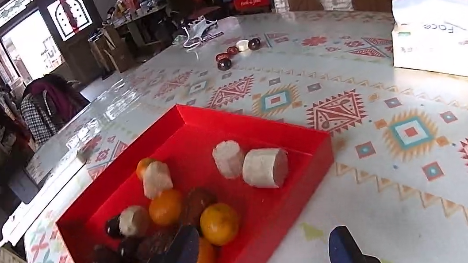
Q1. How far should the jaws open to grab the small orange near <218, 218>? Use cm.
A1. Roughly 3.1 centimetres.

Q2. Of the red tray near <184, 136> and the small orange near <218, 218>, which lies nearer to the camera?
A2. the small orange

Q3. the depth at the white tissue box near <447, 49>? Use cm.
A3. 27.6 centimetres or so.

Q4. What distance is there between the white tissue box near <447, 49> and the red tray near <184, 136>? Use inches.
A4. Somewhere around 14.8 inches.

